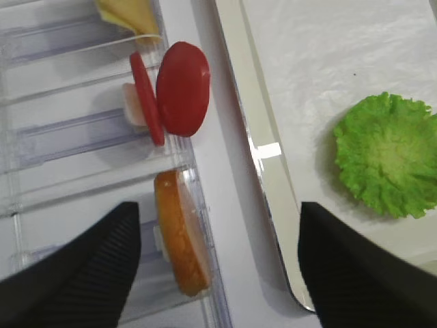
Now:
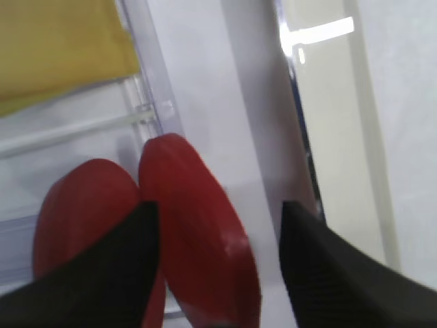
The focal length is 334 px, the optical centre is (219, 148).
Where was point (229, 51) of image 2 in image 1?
[196, 41]
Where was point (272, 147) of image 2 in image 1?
[216, 80]
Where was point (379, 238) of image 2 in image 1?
[266, 118]
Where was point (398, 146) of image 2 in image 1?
[269, 77]
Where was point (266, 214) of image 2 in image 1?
[214, 112]
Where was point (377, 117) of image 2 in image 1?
[259, 65]
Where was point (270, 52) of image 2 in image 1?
[213, 42]
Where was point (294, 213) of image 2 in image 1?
on the gripper
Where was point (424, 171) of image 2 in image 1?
[281, 87]
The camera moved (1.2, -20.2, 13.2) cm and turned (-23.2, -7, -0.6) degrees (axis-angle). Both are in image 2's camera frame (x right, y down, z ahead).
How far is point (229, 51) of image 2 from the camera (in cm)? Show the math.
In image 1: (196, 41)
Lens distortion: small
Corrected for the turn = (196, 41) rotated by (23.2, 7, 0.6) degrees = (239, -142)
Disparity in y = -142 - 51 = -193 px
Pixels from centre = -142 - 148 = -290 px
Depth = (focal length * move down - pixels from centre * move ahead) / disparity = (334 * (-20.2) - (-290) * 13.2) / (-193) = (-6746.8 - (-3828)) / (-193) = -2918.8 / (-193) = 15.1 cm
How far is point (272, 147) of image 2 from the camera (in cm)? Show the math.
In image 1: (216, 80)
Lens distortion: small
Corrected for the turn = (216, 80) rotated by (23.2, 7, 0.6) degrees = (263, -85)
Disparity in y = -85 - 147 = -232 px
Pixels from centre = -85 - 148 = -233 px
Depth = (focal length * move down - pixels from centre * move ahead) / disparity = (334 * (-20.2) - (-233) * 13.2) / (-232) = (-6746.8 - (-3075.6)) / (-232) = -3671.2 / (-232) = 15.8 cm
